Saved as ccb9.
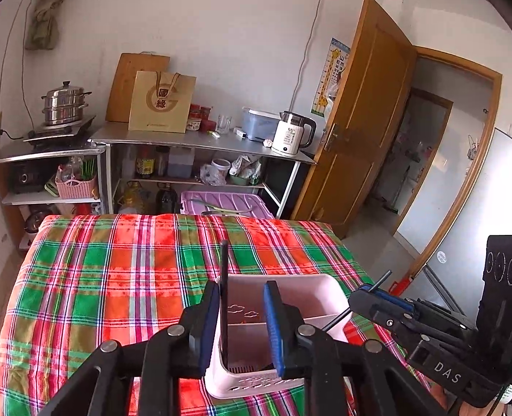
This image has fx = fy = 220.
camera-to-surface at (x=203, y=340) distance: 0.070 meters
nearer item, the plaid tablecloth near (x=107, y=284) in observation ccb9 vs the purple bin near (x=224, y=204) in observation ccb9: the plaid tablecloth
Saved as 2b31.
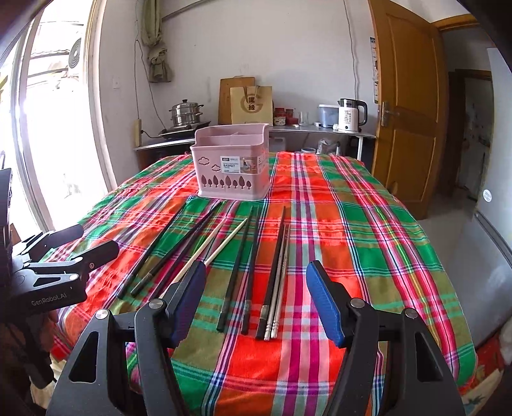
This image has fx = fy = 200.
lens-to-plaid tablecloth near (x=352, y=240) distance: 0.263 meters
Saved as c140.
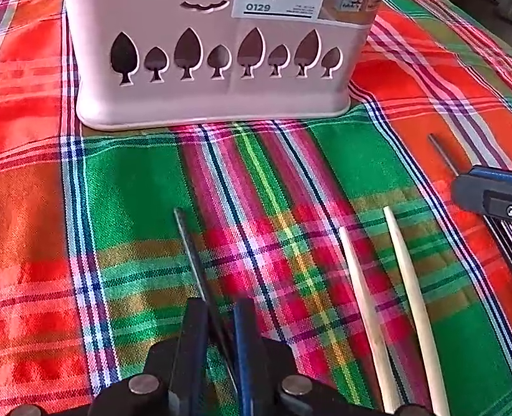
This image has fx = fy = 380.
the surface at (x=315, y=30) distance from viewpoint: 0.158 meters
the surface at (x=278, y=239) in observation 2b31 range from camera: 0.277 meters
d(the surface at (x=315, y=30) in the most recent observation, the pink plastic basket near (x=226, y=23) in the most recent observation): 0.041 meters
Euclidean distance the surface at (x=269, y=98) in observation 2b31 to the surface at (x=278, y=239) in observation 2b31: 1.331 meters
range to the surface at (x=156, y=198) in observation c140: 0.149 meters
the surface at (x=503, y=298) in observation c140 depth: 0.151 meters
